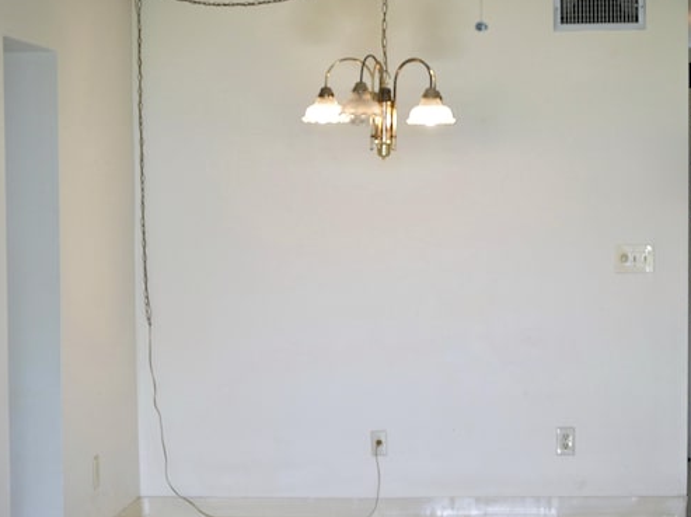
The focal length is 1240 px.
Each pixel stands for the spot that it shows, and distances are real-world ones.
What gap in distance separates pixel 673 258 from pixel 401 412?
1349 mm

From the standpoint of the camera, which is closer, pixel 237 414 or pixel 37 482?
pixel 37 482

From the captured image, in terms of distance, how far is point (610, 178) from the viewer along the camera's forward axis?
5292 millimetres

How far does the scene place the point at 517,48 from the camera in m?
5.30

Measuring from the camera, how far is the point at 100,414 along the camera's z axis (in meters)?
5.02

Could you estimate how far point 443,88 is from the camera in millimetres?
5332

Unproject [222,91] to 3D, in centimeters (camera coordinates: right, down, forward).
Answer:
(-54, -73, 542)

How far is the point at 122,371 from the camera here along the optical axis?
17.4 feet

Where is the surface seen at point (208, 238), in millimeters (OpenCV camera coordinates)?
(-601, -86, 5451)

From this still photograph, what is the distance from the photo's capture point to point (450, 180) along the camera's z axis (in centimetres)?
535

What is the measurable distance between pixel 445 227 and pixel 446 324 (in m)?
0.42

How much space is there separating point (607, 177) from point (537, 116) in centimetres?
40

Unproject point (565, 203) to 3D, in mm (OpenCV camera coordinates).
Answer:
(947, -235, 5314)

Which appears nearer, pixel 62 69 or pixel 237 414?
pixel 62 69

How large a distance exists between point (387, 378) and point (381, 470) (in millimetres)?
401

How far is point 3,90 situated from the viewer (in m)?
4.12

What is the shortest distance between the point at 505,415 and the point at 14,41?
257cm

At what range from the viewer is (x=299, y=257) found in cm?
542

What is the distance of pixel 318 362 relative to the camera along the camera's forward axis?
5.43 meters

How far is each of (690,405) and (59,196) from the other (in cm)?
374
